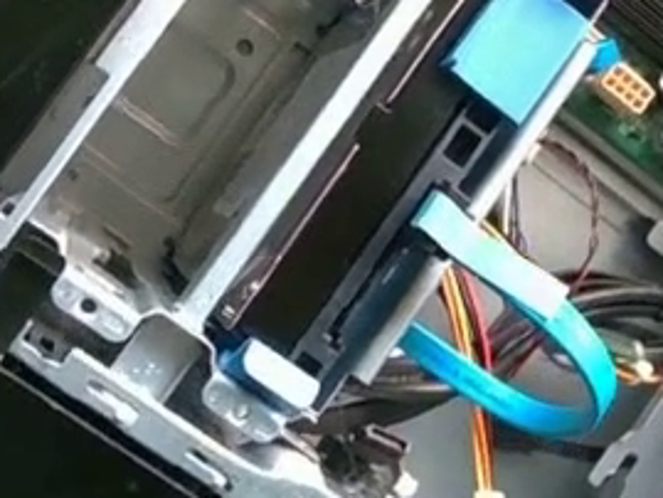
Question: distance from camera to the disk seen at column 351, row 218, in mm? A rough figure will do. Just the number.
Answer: 199

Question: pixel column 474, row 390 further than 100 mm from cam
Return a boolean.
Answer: True

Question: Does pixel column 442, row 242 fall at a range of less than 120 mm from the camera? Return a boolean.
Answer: False

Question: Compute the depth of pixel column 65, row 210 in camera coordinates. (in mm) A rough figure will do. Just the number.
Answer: 328

